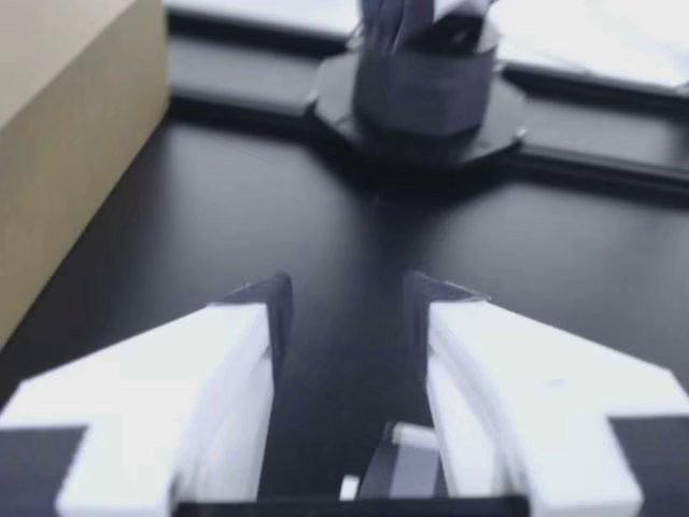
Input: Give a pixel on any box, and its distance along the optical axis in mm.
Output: [65, 163], 442 millimetres
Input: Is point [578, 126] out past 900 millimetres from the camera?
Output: no
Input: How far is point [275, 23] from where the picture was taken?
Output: ~739 millimetres
